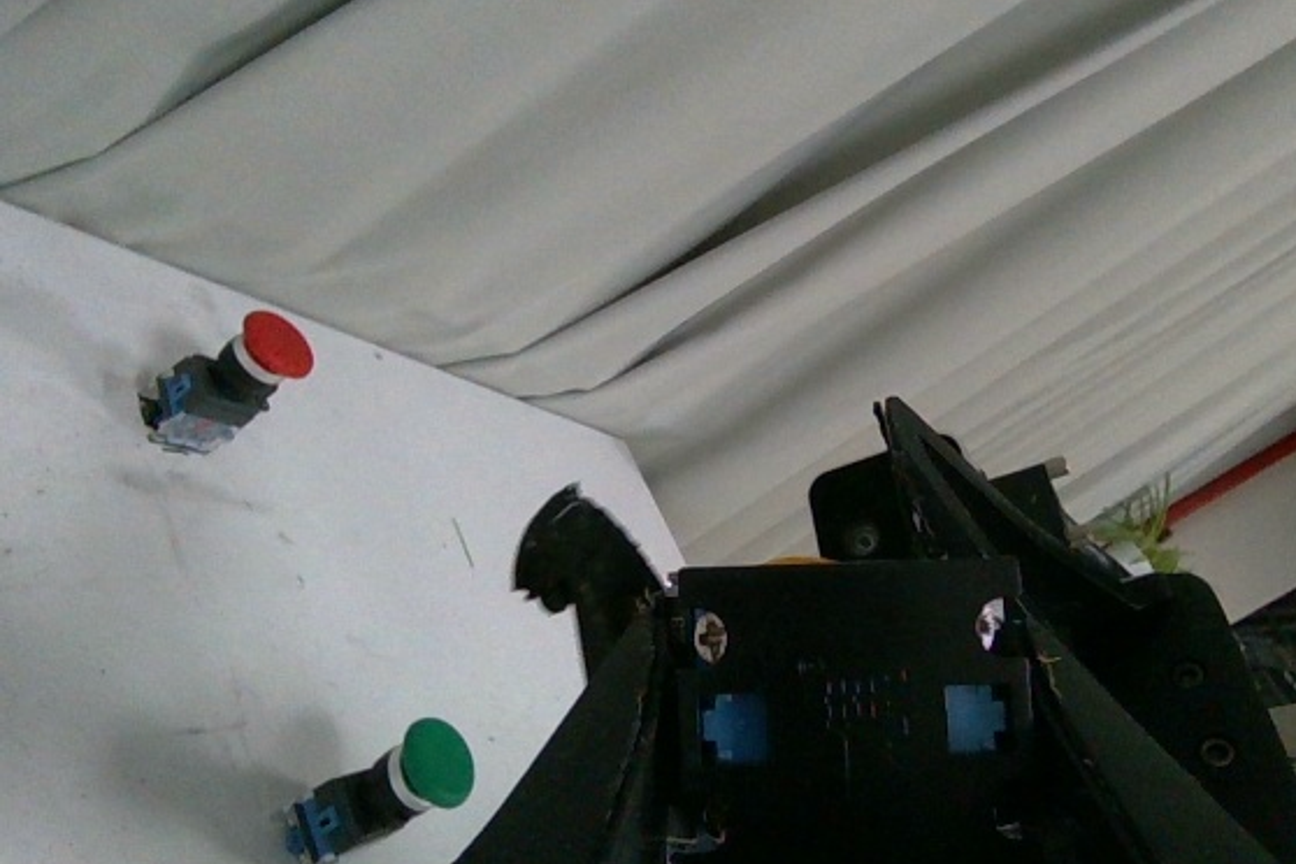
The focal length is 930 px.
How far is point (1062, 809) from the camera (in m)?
0.076
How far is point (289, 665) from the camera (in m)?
0.438
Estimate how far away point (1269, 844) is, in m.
0.136
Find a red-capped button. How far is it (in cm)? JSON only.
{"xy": [275, 347], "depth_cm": 44.3}
